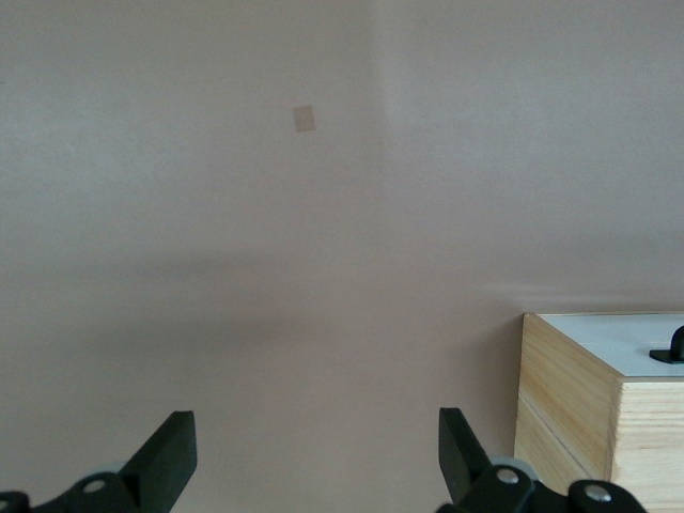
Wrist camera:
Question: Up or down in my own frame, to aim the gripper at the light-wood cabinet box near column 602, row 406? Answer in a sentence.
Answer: Move down.

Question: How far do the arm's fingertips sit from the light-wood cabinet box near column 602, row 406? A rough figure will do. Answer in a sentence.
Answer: The light-wood cabinet box near column 602, row 406 is 351 millimeters away.

